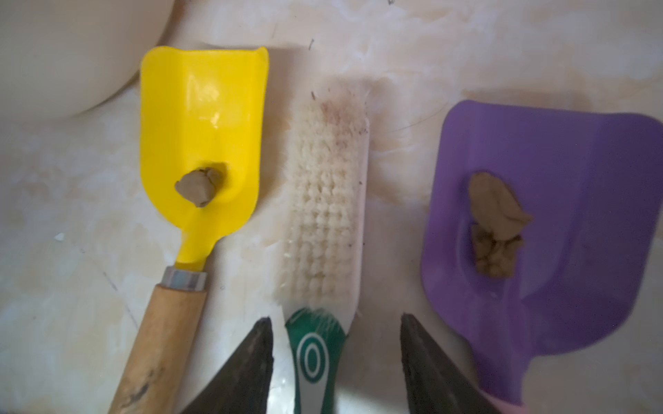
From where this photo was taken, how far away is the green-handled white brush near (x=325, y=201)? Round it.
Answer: 10 centimetres.
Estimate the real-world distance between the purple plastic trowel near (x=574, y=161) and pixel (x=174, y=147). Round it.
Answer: 18 centimetres.
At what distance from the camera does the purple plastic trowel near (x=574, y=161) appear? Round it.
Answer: 8 centimetres.
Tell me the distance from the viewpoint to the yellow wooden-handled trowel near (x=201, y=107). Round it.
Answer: 12 centimetres.
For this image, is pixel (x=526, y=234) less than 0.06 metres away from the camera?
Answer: No.
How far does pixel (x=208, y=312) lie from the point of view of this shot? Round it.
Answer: 12 centimetres.
